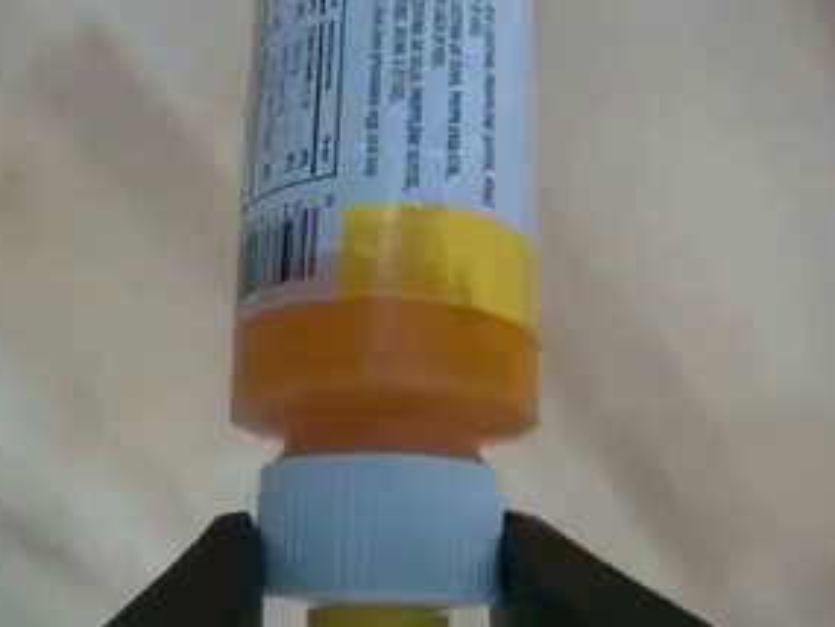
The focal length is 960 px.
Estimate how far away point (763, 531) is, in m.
0.241
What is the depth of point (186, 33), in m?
0.187
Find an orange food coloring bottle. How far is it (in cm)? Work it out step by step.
Pixel: (388, 118)
Endpoints: (235, 370), (537, 370)
Apparent size = 537 − 235 = 302 px
Real size ≈ 3.2 cm
Depth = focal length × real size ÷ apparent size = 960 × 3.2 ÷ 302 = 10.2 cm
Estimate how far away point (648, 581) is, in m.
0.267
